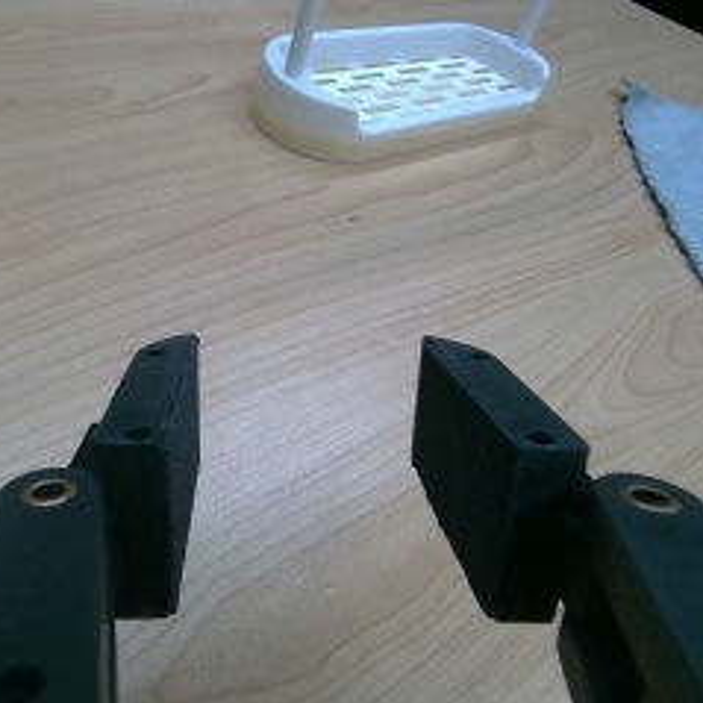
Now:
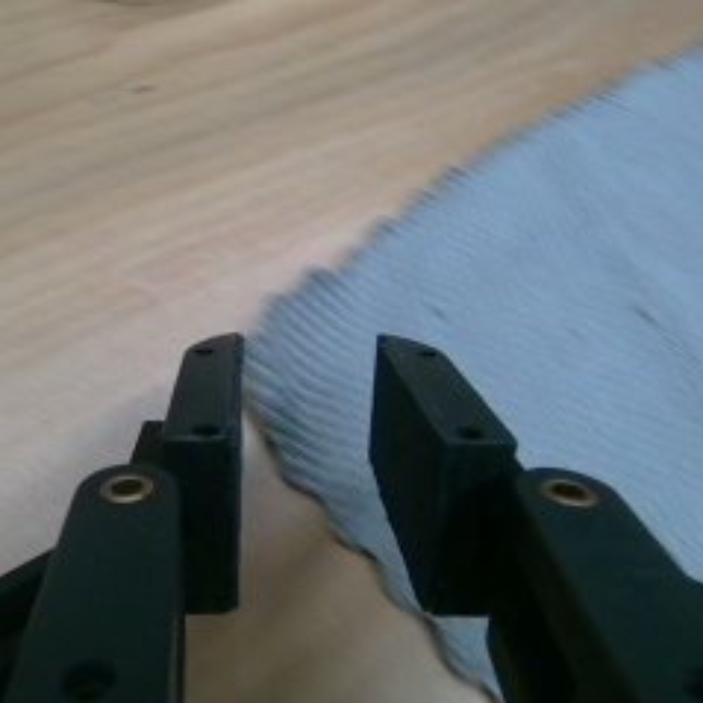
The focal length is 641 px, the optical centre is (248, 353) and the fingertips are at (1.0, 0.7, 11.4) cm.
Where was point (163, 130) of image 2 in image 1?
[373, 245]
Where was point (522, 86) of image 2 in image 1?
[599, 236]
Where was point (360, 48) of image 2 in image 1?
[487, 203]
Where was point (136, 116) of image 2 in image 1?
[354, 235]
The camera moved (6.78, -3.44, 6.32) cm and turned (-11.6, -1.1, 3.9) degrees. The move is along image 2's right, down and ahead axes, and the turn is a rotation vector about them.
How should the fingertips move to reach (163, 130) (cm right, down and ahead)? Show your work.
In image 1: (373, 245)
Lens distortion: small
Without the rotation = (373, 245) rotated by (11.6, 1.1, -3.9) degrees = (381, 95)
Shift in x = 381 − 163 = 218 px
Pixels from centre = 381 − 248 = 133 px
Depth = (focal length × move right − pixels from centre × move ahead) ÷ shift = (641 × 6.78 − 133 × 6.32) ÷ 218 = (4345.98 − 840.56) ÷ 218 = 3505.42 ÷ 218 = 16.1 cm
Right of the camera = (x − centre x) × depth ÷ focal length = (163 − 248) × 16.1 ÷ 641 = -2.1 cm
Down from the camera = (y − centre y) × depth ÷ focal length = (130 − 353) × 16.1 ÷ 641 = -5.6 cm
From the fingertips = (right, down, depth) − fingertips = (-2.1, -5.6, 16.1) − (1.0, 0.7, 11.4) = (-3.1, -6.3, 4.7) cm
Between the fingers? no
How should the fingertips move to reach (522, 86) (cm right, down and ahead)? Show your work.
In image 1: (599, 236)
Lens distortion: small
Without the rotation = (599, 236) rotated by (11.6, 1.1, -3.9) degrees = (625, 66)
Shift in x = 625 − 522 = 103 px
Pixels from centre = 625 − 248 = 377 px
Depth = (focal length × move right − pixels from centre × move ahead) ÷ shift = (641 × 6.78 − 377 × 6.32) ÷ 103 = (4345.98 − 2382.64) ÷ 103 = 1963.34 ÷ 103 = 19.1 cm
Right of the camera = (x − centre x) × depth ÷ focal length = (522 − 248) × 19.1 ÷ 641 = 8.2 cm
Down from the camera = (y − centre y) × depth ÷ focal length = (86 − 353) × 19.1 ÷ 641 = -8.0 cm
From the fingertips = (right, down, depth) − fingertips = (8.2, -8.0, 19.1) − (1.0, 0.7, 11.4) = (7.2, -8.7, 7.7) cm
Between the fingers? no
